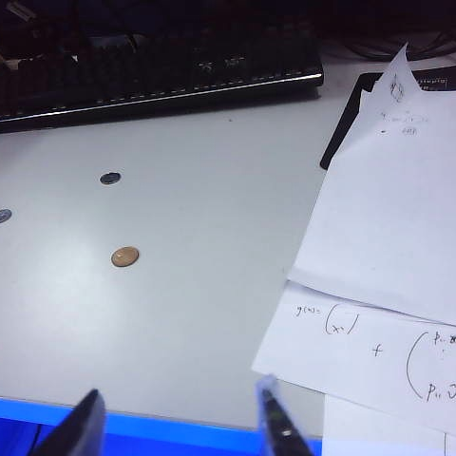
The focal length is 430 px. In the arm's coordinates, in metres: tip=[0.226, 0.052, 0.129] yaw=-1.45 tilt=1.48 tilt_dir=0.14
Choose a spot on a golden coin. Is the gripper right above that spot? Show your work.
Golden coin: at (124, 256)
Where the gripper would land: below the picture
Gap right in the picture ≈ -0.084 m
Gap up in the picture ≈ 0.186 m
Picture right, in the arm's axes = (cos(yaw), sin(yaw)) = (cos(-1.45), sin(-1.45)) = (0.121, -0.993)
Picture up, in the arm's axes = (-sin(yaw), cos(yaw)) = (0.993, 0.121)
Move = gap right × picture right + gap up × picture up = -0.084 × (0.121, -0.993) + 0.186 × (0.993, 0.121) = (0.175, 0.106) m
Goal = tip + move = (0.226, 0.052) + (0.175, 0.106) = (0.401, 0.158) m
Distance to move = √(0.175² + 0.106²) = 0.205 m
Lined up (within 0.02 m)? 0.205 ≥ 0.02, so no
